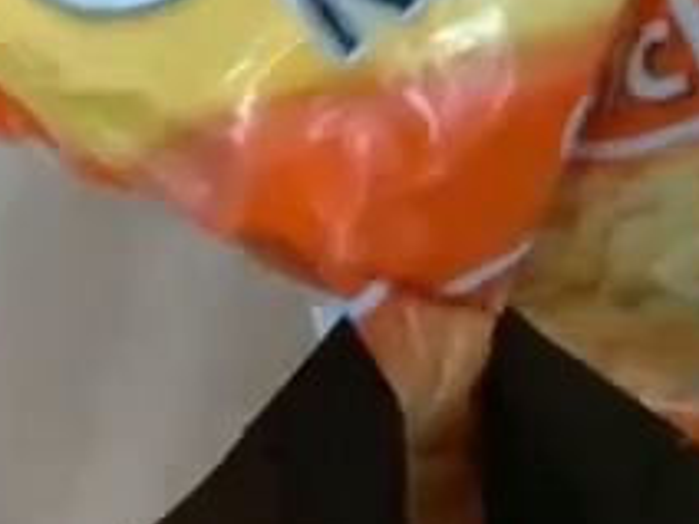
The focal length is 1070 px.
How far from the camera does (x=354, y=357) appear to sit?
0.091 meters

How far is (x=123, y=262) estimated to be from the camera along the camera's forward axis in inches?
5.75

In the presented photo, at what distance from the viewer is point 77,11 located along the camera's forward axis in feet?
0.296

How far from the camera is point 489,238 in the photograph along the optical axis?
96 millimetres

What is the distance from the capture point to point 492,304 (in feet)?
0.320

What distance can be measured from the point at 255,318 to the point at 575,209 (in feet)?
0.162

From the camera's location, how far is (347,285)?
0.093m

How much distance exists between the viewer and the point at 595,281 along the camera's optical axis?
12.0 cm

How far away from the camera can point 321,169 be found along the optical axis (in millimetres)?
92

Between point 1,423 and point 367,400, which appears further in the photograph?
point 1,423

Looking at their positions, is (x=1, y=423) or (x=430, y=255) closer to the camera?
(x=430, y=255)

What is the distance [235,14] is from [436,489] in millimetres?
46

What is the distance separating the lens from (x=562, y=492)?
2.79 inches

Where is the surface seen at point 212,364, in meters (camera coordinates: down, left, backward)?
(0.014, 0.019, -0.146)

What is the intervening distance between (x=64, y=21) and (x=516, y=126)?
0.040 m

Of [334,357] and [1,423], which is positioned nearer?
[334,357]

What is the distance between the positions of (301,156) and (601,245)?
0.042m

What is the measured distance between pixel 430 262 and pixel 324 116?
0.052 feet

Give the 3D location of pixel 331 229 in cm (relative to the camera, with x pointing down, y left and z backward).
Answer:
(-0.3, 0.2, -9.2)

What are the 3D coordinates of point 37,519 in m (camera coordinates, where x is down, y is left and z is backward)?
(0.035, 0.043, -0.148)
